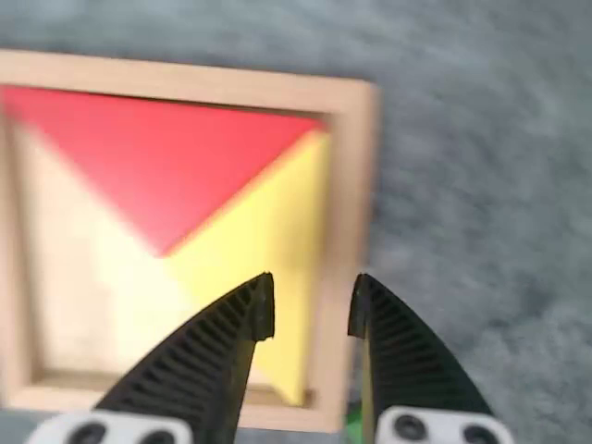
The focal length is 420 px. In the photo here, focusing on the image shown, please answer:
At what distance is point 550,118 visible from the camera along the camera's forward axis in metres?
0.13

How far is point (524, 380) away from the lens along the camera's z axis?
0.509ft

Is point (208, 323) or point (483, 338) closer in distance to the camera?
point (208, 323)

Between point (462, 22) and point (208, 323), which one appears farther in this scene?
point (462, 22)

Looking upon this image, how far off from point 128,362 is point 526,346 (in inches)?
5.69

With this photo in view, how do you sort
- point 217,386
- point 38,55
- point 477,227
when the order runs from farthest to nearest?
point 477,227 → point 38,55 → point 217,386

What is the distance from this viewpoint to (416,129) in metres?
0.13

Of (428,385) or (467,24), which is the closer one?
(428,385)

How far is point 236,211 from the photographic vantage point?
13.2cm

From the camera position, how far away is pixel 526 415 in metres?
0.16

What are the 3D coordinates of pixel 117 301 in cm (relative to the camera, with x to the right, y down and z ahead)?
(-6.5, 2.7, 14.6)

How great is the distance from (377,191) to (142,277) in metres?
0.09

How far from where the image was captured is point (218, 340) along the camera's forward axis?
3.79 inches

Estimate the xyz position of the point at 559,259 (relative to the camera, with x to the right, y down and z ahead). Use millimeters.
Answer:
(88, 13, 144)

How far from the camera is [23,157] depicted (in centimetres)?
13.3

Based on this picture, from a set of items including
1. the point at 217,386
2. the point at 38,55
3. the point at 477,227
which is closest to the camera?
the point at 217,386

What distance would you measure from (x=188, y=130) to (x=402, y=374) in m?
0.09

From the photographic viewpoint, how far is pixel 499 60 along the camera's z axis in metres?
0.13

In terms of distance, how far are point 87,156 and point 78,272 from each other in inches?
1.66

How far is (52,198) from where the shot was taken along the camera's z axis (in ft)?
0.45

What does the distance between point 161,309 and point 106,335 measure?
2.2 cm

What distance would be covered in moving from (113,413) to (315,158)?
3.33 inches

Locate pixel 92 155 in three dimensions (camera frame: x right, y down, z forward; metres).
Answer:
(-0.064, -0.020, 0.127)
